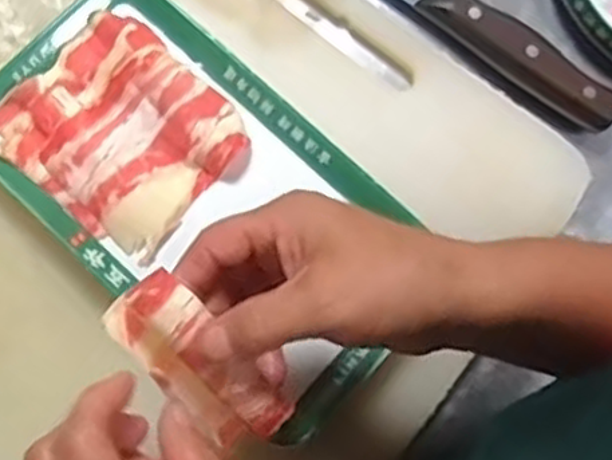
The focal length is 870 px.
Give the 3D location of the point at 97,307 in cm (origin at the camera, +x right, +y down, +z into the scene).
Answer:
(-10.9, 4.0, 44.3)

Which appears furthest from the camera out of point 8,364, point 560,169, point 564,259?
point 560,169

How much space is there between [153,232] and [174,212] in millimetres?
15

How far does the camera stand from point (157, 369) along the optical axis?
1.152ft

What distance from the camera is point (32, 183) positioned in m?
0.442

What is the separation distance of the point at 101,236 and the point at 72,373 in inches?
2.81

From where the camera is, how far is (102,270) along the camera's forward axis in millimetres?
434

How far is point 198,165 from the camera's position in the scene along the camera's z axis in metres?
0.454

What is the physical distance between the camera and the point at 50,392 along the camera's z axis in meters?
0.433

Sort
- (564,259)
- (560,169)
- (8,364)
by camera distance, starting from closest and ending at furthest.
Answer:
(564,259) → (8,364) → (560,169)

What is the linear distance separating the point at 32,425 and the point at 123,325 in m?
0.119

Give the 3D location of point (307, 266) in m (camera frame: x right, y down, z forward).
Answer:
(0.000, 0.013, 0.326)

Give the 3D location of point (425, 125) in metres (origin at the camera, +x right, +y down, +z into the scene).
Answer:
(0.068, -0.061, 0.510)

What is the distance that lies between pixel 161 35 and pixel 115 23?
27 millimetres

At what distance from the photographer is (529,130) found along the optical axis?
511 mm

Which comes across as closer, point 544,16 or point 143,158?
point 143,158

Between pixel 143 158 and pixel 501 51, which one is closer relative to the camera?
pixel 143 158

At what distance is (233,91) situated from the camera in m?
0.469

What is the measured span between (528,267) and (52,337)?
0.787ft

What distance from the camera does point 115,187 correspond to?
43.9 centimetres

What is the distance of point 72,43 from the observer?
0.464 metres

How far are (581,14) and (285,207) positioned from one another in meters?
0.270

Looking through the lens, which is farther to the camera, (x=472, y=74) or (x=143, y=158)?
(x=472, y=74)
